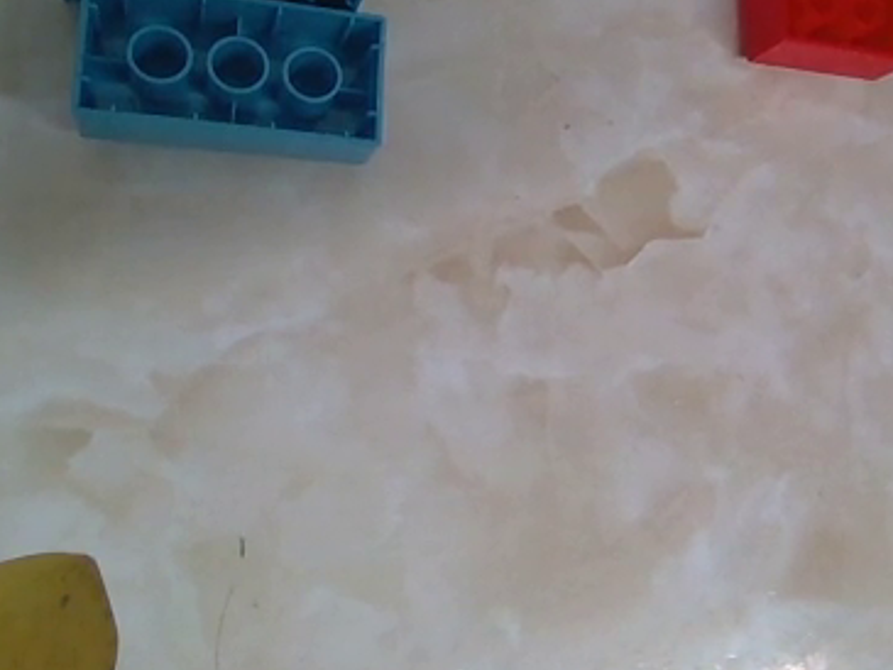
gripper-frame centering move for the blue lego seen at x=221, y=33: 8 cm to the left and 2 cm up
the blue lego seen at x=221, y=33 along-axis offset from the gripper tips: 15 cm
